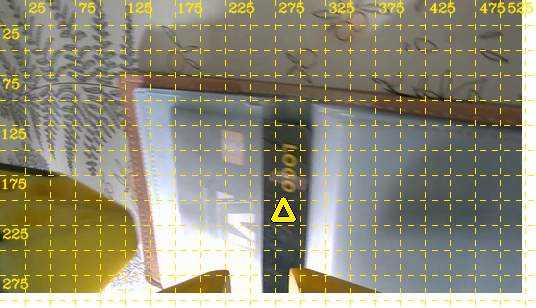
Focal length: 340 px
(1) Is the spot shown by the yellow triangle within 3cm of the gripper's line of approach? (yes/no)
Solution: yes
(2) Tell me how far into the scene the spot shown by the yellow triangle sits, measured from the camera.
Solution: 10.4cm
